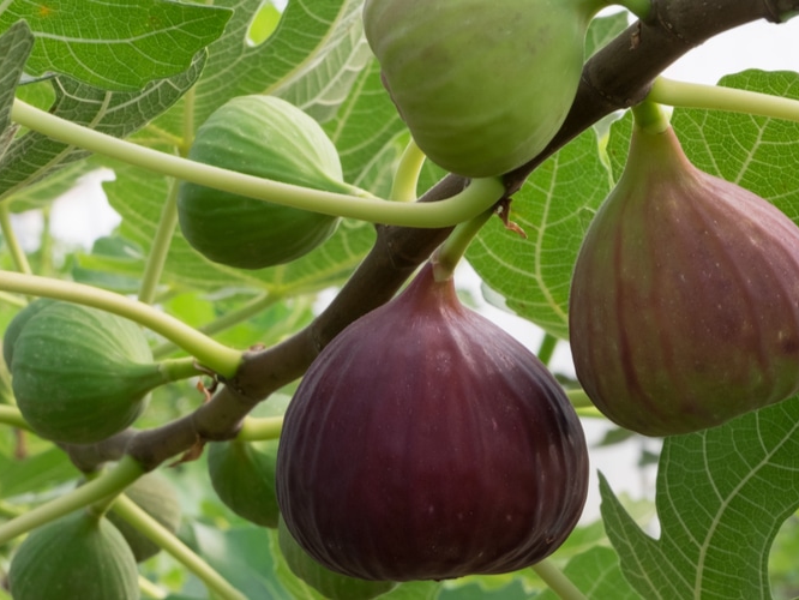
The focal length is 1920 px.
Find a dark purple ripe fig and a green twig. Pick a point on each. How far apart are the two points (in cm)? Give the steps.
Dark purple ripe fig: pixel (428, 447), depth ≈ 31.0 cm
Green twig: pixel (260, 186), depth ≈ 32.7 cm
Offset across the image ≈ 5.2 cm
Depth offset = 32.7 - 31.0 = 1.7 cm
Distance = √(offset across the image² + depth offset²) = √(5.2² + 1.7²) = 5.5 cm
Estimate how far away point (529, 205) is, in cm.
42.5
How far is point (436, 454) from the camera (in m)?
0.309
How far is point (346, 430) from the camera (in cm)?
31.7
